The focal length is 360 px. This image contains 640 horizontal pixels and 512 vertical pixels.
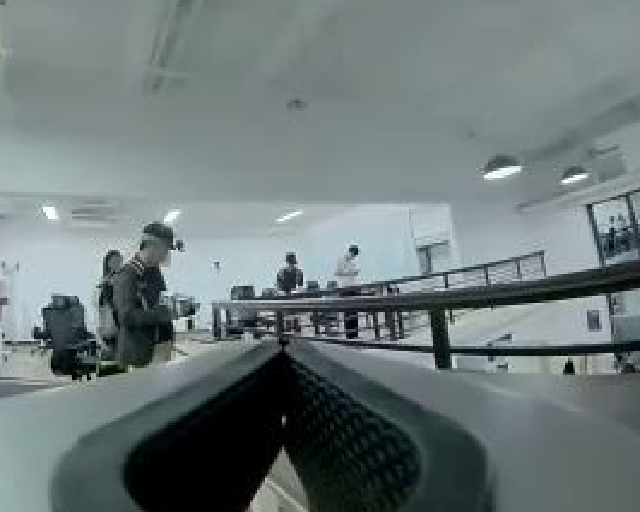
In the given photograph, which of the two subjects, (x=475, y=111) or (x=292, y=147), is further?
(x=475, y=111)

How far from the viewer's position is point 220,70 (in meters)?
3.845

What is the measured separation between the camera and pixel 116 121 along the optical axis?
3.480 meters

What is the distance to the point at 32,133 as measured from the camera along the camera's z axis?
3027 millimetres

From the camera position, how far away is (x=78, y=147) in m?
3.292

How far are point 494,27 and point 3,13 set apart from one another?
512.2 cm

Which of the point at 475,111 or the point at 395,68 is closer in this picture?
the point at 395,68

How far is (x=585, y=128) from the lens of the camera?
5.751 metres

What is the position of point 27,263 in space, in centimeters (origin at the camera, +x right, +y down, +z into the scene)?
(-503.8, 35.6, 532.3)

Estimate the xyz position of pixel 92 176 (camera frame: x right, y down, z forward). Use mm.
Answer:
(-2418, -764, 3392)

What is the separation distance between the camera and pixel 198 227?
5744 mm

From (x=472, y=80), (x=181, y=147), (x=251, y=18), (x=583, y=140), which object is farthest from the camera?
(x=583, y=140)

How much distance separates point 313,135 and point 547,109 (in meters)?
4.068

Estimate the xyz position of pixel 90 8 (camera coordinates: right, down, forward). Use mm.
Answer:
(-2022, -2098, 2341)

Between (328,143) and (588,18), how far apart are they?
146.21 inches

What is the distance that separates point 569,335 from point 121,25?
10015mm

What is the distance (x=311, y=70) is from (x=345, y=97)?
89.6 centimetres

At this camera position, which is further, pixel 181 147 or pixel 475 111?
pixel 475 111

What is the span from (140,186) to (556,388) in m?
3.923

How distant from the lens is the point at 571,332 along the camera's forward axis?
7.792 metres

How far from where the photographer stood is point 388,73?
4.282m

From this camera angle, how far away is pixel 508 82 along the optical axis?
15.295 ft

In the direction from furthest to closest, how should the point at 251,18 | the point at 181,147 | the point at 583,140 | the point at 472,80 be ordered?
the point at 583,140, the point at 472,80, the point at 181,147, the point at 251,18
